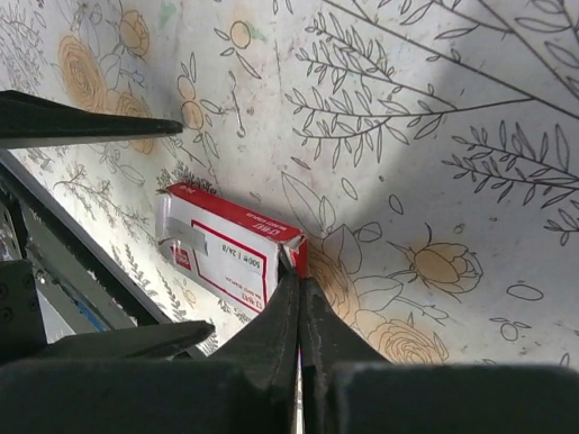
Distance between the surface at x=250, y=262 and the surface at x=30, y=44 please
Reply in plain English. As the crow flies, the surface at x=250, y=262 to the surface at x=30, y=44 is 7.0 inches.
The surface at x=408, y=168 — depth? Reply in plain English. The camera sees the surface at x=408, y=168 at a depth of 4.5 inches.
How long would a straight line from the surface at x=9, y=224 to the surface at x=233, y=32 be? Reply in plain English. Taking depth into account, the surface at x=9, y=224 and the surface at x=233, y=32 are 13.2 inches apart.
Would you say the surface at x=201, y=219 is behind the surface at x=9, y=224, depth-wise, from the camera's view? Nope.
